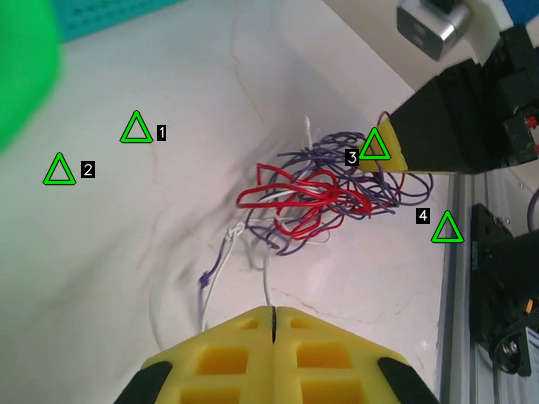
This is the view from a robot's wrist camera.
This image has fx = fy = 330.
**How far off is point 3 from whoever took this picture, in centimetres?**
Maybe 21.5 centimetres.

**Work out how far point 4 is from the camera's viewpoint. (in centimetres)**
The camera is 36.6 centimetres from point 4.

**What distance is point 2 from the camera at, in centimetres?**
Around 17.3 centimetres.

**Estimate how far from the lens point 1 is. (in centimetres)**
21.1 centimetres or so.

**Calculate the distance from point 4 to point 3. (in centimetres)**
The distance is about 21.0 centimetres.

